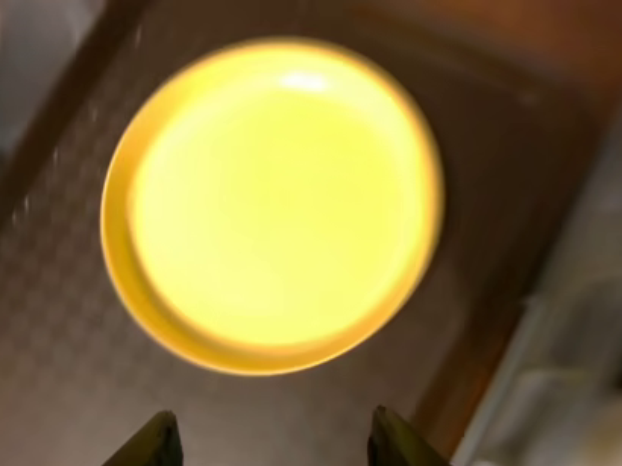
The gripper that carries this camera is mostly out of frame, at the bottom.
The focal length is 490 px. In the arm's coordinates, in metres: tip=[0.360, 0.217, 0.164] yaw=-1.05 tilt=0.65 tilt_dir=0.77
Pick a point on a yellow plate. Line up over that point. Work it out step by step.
Yellow plate: pixel (272, 199)
Where the gripper would land: (326, 401)
Error right in the image ≈ -0.029 m
Error up in the image ≈ 0.114 m
Image right, in the arm's axes = (cos(yaw), sin(yaw)) = (cos(-1.05), sin(-1.05)) = (0.498, -0.867)
Image up, in the arm's axes = (-sin(yaw), cos(yaw)) = (0.867, 0.498)
Move = error right · image right + error up · image up = -0.029 · (0.498, -0.867) + 0.114 · (0.867, 0.498) = (0.084, 0.082) m
Target = tip + move = (0.360, 0.217) + (0.084, 0.082) = (0.444, 0.299) m
Length of the move = √(0.084² + 0.082²) = 0.117 m
Lined up to begin with (within 0.02 m)? 0.117 ≥ 0.02, so no
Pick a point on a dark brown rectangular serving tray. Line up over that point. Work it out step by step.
Dark brown rectangular serving tray: pixel (21, 378)
Where the gripper would land: (326, 401)
Error right in the image ≈ -0.185 m
Error up in the image ≈ 0.011 m
Image right, in the arm's axes = (cos(yaw), sin(yaw)) = (cos(-1.05), sin(-1.05)) = (0.498, -0.867)
Image up, in the arm's axes = (-sin(yaw), cos(yaw)) = (0.867, 0.498)
Move = error right · image right + error up · image up = -0.185 · (0.498, -0.867) + 0.011 · (0.867, 0.498) = (-0.083, 0.166) m
Target = tip + move = (0.360, 0.217) + (-0.083, 0.166) = (0.277, 0.383) m
Length of the move = √((-0.083)² + 0.166²) = 0.186 m
Lined up to begin with (within 0.02 m)? 0.186 ≥ 0.02, so no
